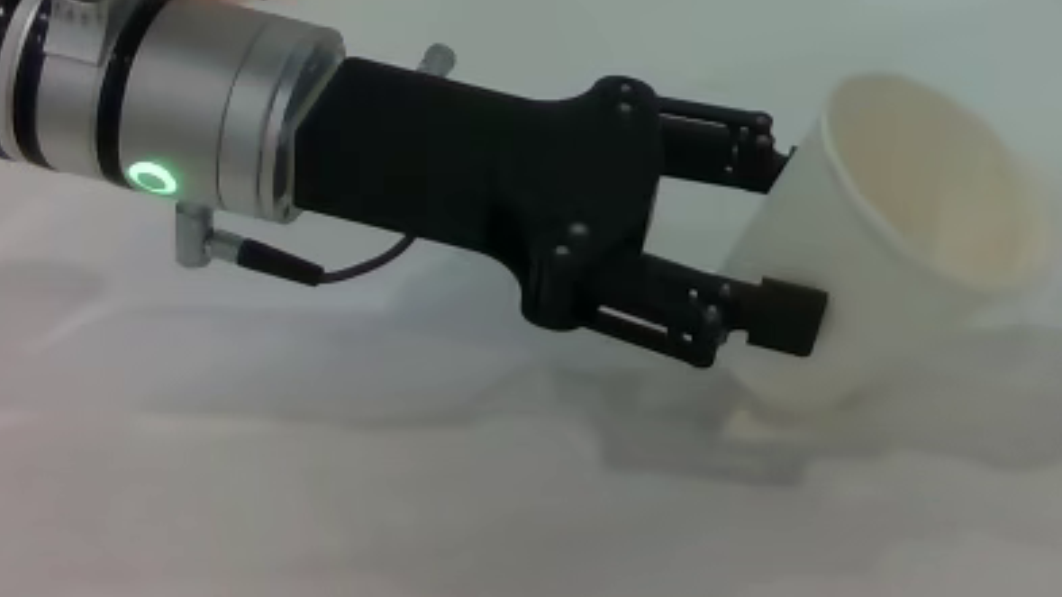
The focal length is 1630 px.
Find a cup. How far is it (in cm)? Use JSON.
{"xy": [936, 187], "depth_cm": 46.7}
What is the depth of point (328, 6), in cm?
82.0
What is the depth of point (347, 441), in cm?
48.9
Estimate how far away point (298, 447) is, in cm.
48.9
